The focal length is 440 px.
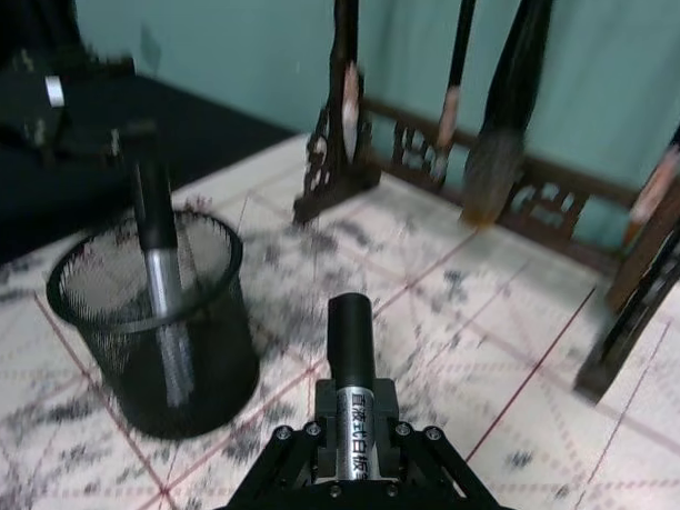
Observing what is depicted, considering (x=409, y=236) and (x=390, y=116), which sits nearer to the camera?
(x=390, y=116)

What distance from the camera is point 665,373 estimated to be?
10.59 inches

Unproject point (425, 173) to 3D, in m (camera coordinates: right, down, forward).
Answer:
(0.064, -0.061, 0.331)

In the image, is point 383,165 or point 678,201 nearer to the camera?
point 678,201

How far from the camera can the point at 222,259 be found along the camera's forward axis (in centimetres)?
23.9

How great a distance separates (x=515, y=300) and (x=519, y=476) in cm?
12.9

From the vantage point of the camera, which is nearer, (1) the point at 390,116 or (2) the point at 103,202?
(1) the point at 390,116

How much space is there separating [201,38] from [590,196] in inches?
21.97

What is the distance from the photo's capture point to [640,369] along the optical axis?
0.272 meters

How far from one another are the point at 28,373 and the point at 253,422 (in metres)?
0.152

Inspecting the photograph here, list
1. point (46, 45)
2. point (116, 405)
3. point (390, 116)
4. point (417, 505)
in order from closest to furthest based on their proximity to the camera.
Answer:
point (417, 505), point (116, 405), point (390, 116), point (46, 45)

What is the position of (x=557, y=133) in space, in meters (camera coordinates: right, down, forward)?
(0.178, -0.100, 0.359)

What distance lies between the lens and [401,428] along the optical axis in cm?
14.5

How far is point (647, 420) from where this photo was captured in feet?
0.807

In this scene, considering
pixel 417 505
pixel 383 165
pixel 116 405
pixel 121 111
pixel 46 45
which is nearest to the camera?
pixel 417 505

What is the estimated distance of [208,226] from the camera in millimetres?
239

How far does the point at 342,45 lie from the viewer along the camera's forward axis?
0.319 meters

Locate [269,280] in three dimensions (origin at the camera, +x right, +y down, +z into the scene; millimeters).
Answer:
(-54, 20, 337)

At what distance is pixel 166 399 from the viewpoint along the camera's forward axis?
21.6cm

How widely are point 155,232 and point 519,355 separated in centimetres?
23.1

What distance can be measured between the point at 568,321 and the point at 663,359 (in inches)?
2.25

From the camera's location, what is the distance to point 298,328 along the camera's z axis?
0.985 feet

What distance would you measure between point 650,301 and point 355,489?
0.674 ft
